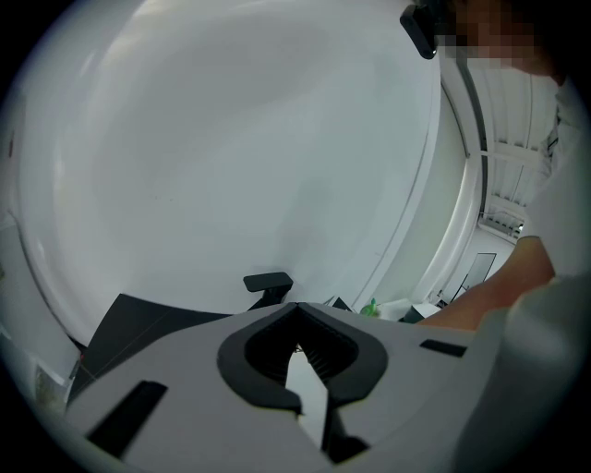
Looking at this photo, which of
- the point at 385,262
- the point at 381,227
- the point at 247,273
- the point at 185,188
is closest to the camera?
the point at 185,188

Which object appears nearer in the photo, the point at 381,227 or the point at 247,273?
the point at 247,273

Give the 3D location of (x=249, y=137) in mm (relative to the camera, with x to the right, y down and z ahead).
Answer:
(-83, -177, 212)

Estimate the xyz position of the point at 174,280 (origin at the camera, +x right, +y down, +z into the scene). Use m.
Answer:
(-0.284, 0.103, 0.256)

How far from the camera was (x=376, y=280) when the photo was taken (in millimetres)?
558

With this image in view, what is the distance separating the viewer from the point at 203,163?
0.202m

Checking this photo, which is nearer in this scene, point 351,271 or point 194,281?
point 194,281

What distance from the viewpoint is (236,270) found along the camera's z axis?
11.80 inches

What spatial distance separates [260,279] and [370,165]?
15.24 inches

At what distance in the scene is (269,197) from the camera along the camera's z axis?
0.874 feet

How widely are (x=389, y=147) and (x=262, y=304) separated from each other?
53.2 cm

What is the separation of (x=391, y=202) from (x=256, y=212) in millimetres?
416

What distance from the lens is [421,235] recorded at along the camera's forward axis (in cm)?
56.3

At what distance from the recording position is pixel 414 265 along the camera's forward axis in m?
0.675

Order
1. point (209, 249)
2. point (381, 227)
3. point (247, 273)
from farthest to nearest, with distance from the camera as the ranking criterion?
point (381, 227), point (247, 273), point (209, 249)

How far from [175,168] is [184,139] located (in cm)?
5.4

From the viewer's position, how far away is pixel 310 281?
0.391 m

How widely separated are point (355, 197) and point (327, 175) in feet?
0.343

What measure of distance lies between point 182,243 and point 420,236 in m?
0.915

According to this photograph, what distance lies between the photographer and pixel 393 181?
1.212ft

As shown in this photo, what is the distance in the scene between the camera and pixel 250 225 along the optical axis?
275mm

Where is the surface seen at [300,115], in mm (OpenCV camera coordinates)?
(9, -237, 222)
